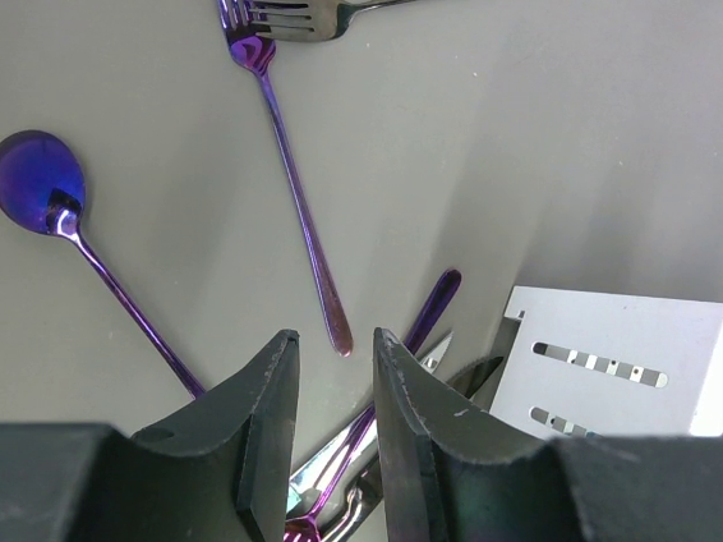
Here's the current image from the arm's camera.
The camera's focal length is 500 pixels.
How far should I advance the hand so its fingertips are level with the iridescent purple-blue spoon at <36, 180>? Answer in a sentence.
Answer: Projected onto the approach axis, the distance from the fingertips to the iridescent purple-blue spoon at <36, 180> comes to 10.0 cm.
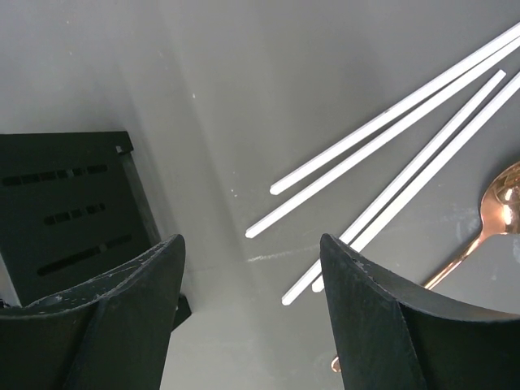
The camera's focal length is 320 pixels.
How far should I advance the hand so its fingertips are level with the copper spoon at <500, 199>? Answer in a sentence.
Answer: Projected onto the approach axis, the distance from the fingertips to the copper spoon at <500, 199> comes to 2.9 cm.
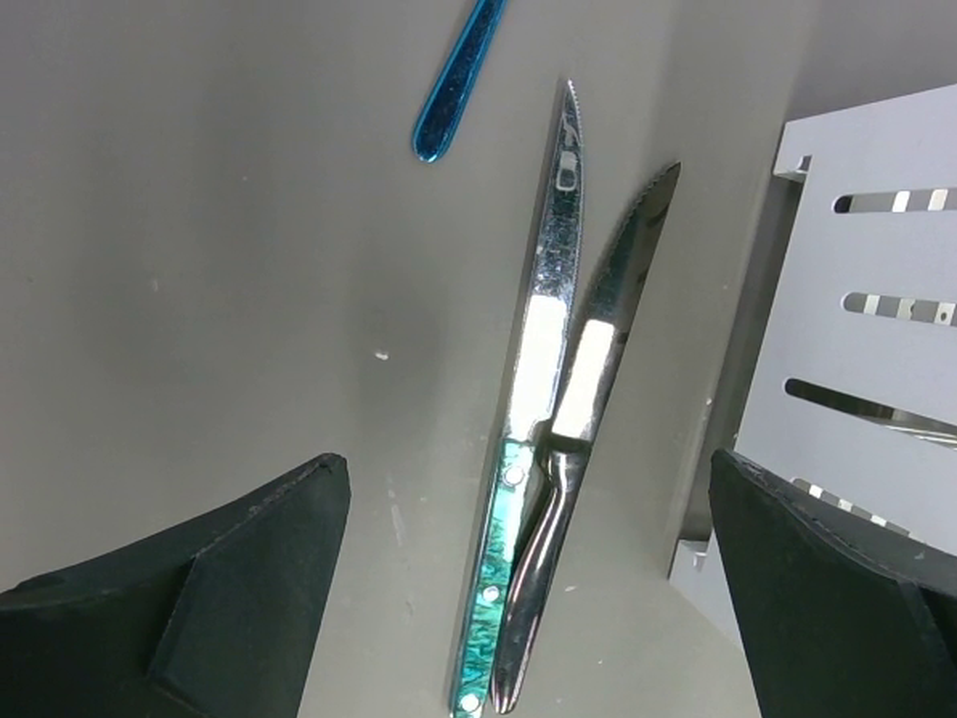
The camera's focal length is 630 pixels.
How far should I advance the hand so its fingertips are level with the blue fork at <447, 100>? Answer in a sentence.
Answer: Projected onto the approach axis, the distance from the fingertips to the blue fork at <447, 100> comes to 10.9 cm.
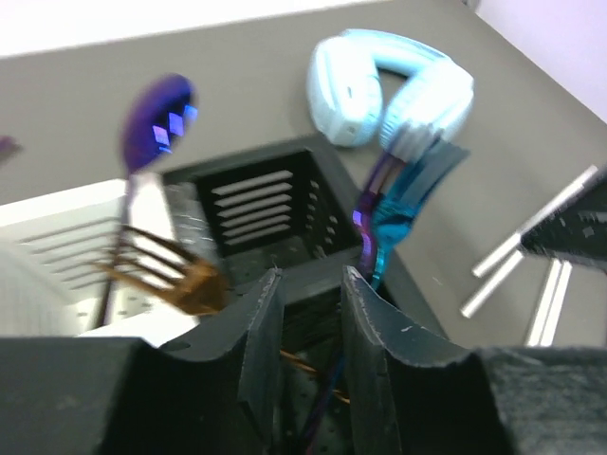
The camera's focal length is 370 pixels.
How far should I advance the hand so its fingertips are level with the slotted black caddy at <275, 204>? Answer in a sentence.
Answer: Projected onto the approach axis, the distance from the fingertips to the slotted black caddy at <275, 204> comes to 10.4 cm.
